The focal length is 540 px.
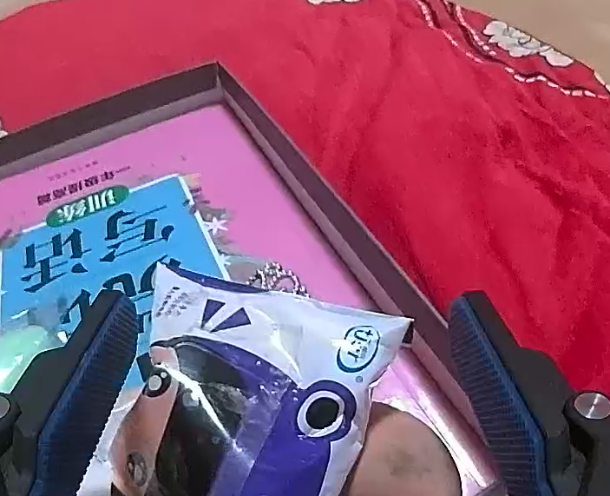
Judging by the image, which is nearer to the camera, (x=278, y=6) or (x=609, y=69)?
(x=609, y=69)

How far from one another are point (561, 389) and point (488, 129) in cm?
20.9

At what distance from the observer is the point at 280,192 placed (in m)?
0.27

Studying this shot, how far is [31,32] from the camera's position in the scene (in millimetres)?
521

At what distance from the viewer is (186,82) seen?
0.33m

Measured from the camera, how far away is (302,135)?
303mm

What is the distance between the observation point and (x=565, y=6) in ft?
1.29

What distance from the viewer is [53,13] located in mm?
552

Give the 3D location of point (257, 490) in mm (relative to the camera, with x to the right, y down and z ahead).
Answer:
(-10, 54, 109)

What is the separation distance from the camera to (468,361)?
0.11 m

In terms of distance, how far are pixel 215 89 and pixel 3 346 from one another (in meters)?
0.23

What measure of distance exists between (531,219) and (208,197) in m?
0.16

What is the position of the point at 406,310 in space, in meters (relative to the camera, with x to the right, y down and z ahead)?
(0.036, 0.023, 0.189)

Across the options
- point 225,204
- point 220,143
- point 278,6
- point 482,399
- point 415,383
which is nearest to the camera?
point 482,399

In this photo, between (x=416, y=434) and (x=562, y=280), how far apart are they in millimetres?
103

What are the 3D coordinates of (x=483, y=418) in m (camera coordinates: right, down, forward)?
(0.034, 0.034, 0.097)

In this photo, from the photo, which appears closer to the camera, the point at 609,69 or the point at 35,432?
the point at 35,432

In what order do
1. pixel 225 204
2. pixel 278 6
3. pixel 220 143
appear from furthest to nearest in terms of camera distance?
pixel 278 6 → pixel 220 143 → pixel 225 204

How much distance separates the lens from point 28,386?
8.3cm

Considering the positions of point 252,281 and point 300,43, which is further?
point 300,43

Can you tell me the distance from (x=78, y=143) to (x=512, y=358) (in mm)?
304

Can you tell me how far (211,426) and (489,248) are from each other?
0.14 m

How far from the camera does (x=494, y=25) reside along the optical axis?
36.1 centimetres
